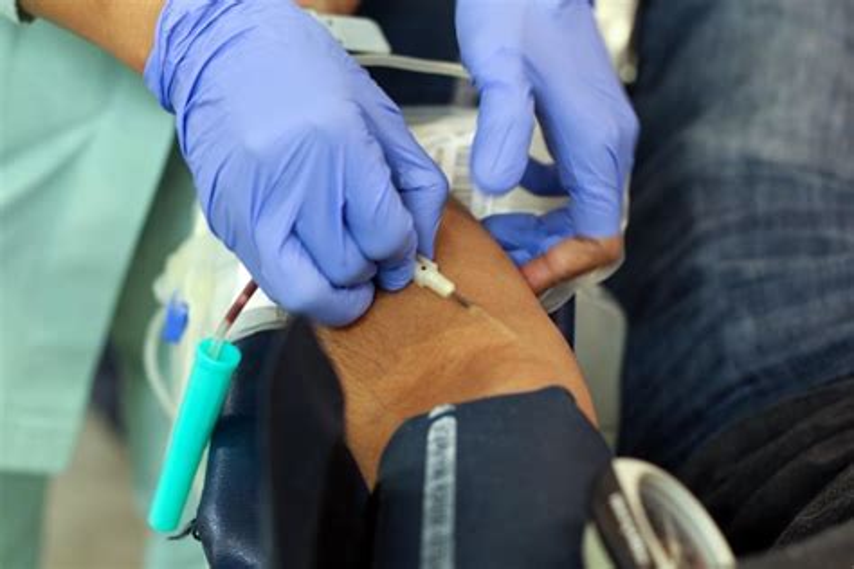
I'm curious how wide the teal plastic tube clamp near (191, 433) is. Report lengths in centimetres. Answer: 1.7 centimetres
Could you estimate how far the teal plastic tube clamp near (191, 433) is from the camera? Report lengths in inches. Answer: 30.2 inches
